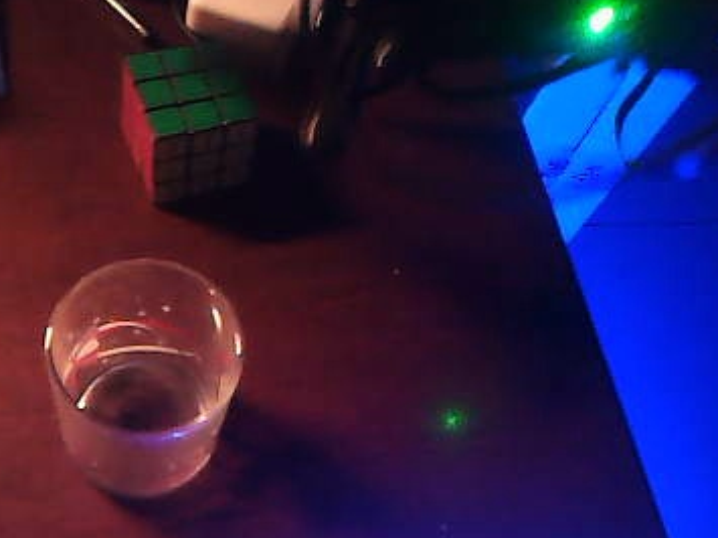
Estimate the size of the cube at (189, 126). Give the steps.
True size ~ 7.8 cm
Endpoints: (170, 50), (206, 191)
Apparent size = sqrt((206 - 170)**2 + (191 - 50)**2) = 146 px
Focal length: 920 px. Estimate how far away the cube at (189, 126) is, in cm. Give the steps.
Depth = focal length * true size / apparent size = 920 * 7.8 / 146 = 49.2 cm
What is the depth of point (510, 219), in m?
0.550
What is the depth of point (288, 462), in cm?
45.2
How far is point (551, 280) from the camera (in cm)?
53.1
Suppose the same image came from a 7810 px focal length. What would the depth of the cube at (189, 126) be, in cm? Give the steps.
Depth = focal length * true size / apparent size = 7810 * 7.8 / 146 = 417.2 cm
